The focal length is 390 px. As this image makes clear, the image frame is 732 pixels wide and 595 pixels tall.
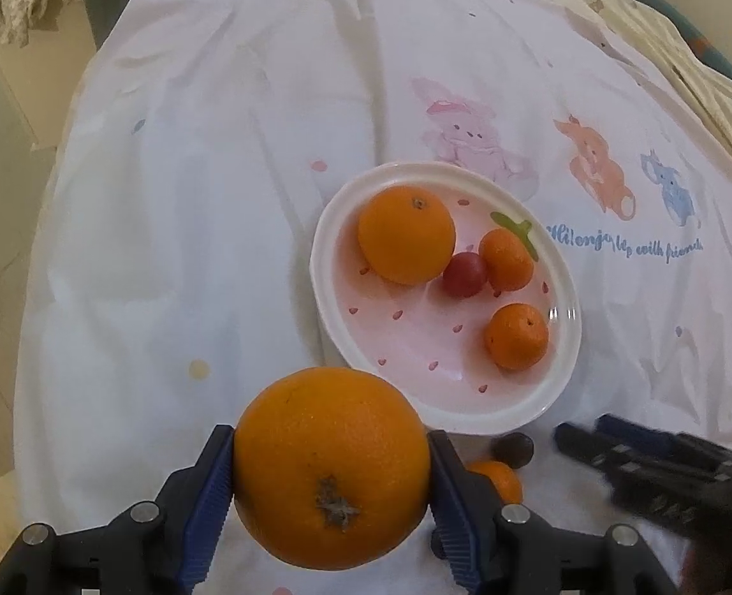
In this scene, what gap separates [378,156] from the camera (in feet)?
0.968

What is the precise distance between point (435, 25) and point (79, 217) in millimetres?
464

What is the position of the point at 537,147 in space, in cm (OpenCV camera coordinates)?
(17.6, -15.5, 35.5)

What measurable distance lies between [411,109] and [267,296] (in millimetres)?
229

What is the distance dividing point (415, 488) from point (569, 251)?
0.283 m

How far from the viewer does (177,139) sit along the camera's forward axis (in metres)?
0.237

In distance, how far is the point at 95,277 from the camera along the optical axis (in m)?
0.192

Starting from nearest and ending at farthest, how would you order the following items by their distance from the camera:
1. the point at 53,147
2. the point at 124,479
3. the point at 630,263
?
the point at 124,479, the point at 630,263, the point at 53,147

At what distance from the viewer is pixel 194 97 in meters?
0.265

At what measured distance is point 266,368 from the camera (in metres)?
0.206

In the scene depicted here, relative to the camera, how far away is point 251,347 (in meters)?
0.208

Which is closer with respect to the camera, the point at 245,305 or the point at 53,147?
the point at 245,305

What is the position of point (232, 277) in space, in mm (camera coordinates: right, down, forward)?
(-77, -13, 220)

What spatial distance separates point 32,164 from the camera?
750mm

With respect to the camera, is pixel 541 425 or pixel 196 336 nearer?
pixel 196 336

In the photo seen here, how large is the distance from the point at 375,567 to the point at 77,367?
0.198m

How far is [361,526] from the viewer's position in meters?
0.084

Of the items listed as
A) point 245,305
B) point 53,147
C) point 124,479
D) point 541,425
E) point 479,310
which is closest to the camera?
point 124,479

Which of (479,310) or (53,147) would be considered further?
(53,147)

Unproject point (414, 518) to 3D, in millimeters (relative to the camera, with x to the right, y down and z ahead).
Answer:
(14, 58, 93)

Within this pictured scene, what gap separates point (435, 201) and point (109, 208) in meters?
0.207

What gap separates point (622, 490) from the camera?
13.5 cm

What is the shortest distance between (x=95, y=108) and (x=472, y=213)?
0.333 m
